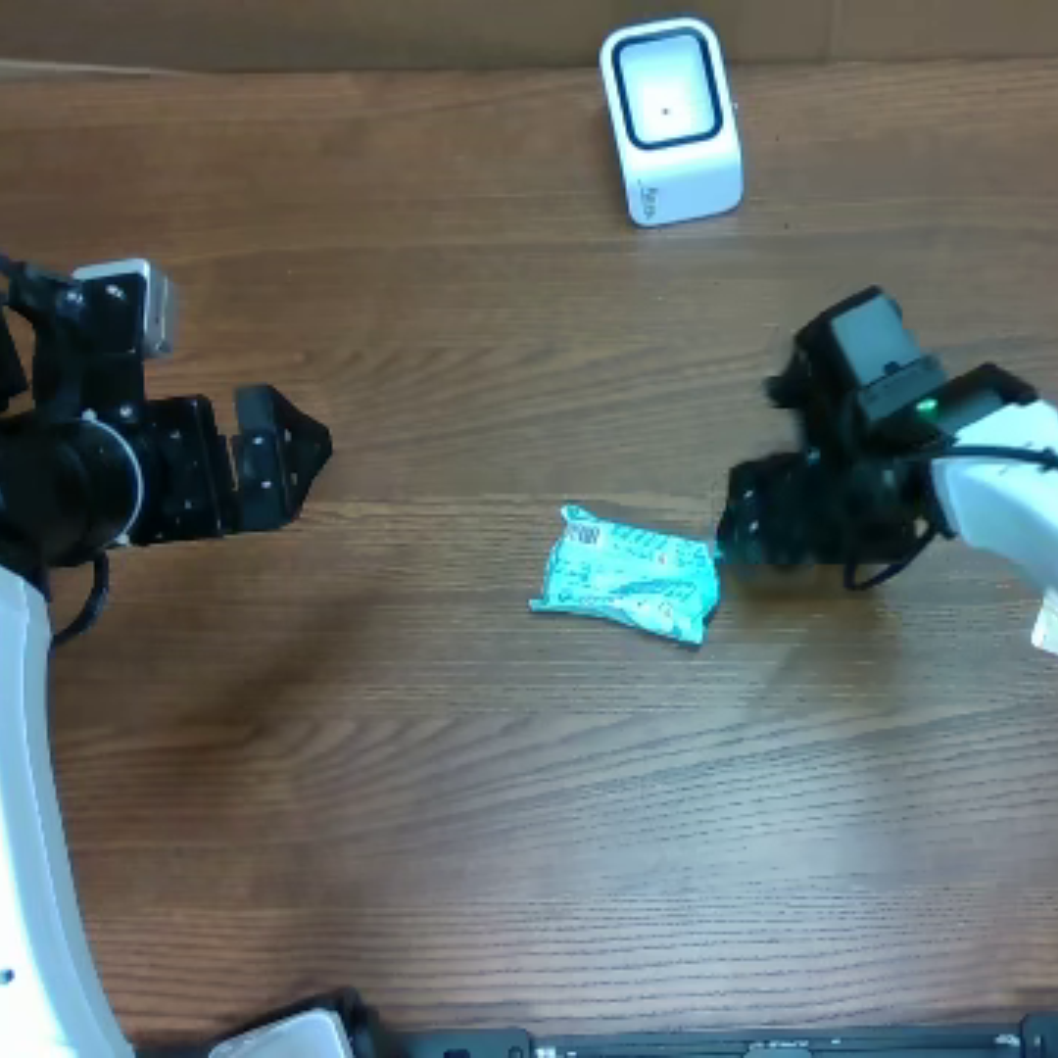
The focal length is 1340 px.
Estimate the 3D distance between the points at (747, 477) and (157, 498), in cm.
35.3
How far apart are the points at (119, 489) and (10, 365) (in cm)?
6.9
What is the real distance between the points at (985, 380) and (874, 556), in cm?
19.4
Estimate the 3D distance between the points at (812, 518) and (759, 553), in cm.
4.1
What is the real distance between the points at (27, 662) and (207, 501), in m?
0.172
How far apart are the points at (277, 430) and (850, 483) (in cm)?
31.7
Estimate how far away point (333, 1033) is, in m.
0.666
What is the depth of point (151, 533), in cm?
62.3
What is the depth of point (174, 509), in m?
0.619
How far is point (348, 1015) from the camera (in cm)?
69.3
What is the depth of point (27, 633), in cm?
45.6
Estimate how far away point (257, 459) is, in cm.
63.1
